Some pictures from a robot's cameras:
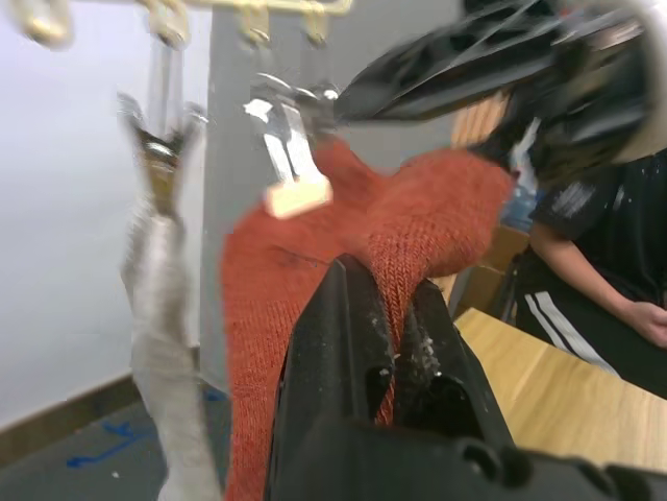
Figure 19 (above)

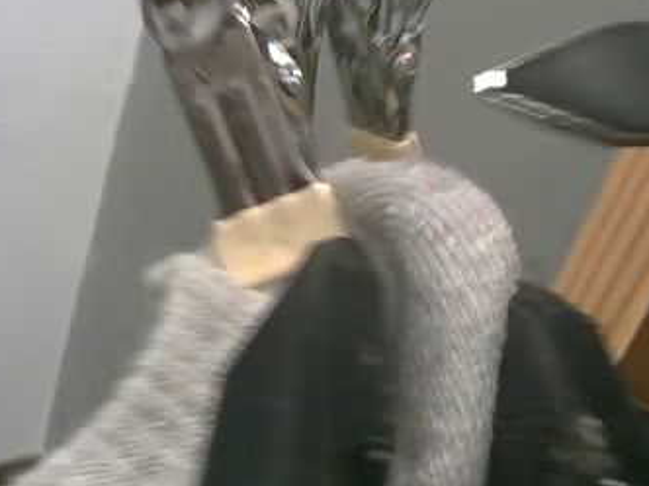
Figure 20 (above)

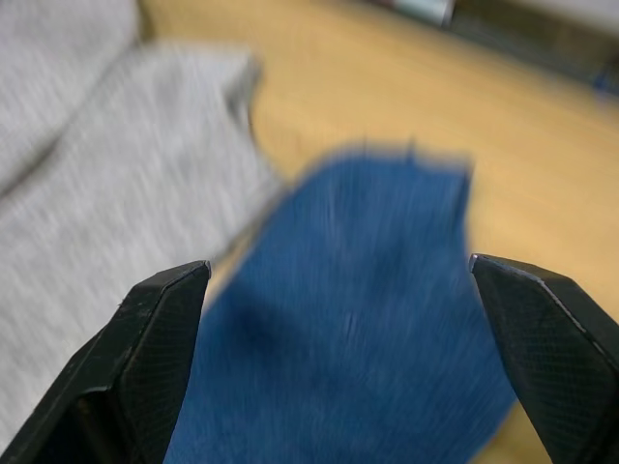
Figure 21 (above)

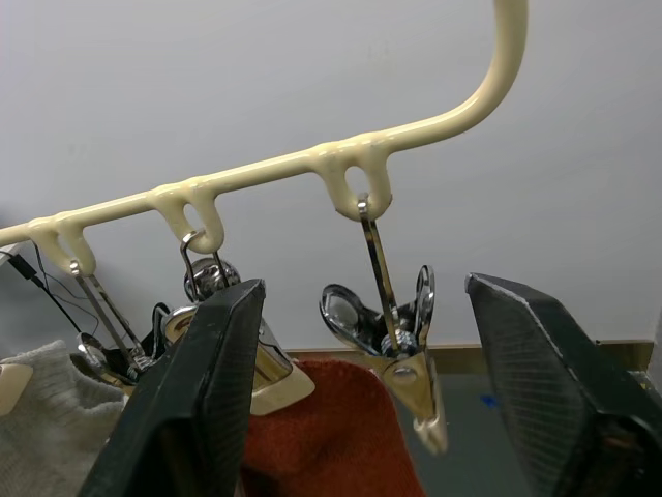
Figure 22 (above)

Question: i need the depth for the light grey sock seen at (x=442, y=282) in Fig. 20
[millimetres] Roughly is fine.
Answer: 81 millimeters.

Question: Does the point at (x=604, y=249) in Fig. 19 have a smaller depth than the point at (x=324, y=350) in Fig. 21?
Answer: No.

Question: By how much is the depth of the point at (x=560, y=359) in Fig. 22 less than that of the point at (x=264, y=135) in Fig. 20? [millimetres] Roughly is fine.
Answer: 43 millimeters.

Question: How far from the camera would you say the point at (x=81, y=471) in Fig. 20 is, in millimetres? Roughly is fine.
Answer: 96 millimeters.

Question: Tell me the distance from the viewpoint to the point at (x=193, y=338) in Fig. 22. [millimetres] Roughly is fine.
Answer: 72 millimeters.

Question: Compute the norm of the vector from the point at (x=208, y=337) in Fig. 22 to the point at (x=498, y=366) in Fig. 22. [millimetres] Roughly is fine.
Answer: 63 millimeters.

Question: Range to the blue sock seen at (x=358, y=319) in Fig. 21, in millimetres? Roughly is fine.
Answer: 129 millimeters.

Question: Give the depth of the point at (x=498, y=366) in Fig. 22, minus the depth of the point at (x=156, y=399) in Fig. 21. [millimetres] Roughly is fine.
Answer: 22 millimeters.

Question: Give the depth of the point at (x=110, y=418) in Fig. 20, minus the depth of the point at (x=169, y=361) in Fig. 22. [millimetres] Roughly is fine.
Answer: 31 millimeters.

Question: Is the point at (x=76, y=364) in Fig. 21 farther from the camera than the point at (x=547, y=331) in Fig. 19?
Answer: No.

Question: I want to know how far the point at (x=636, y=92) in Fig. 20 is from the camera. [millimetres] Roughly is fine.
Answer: 148 millimeters.

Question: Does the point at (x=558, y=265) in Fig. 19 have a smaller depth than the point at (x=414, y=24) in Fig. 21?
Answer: No.

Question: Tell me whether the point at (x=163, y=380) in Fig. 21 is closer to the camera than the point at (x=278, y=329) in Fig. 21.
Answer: Yes.

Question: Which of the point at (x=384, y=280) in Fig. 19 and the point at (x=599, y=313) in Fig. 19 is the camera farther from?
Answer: The point at (x=599, y=313) in Fig. 19.

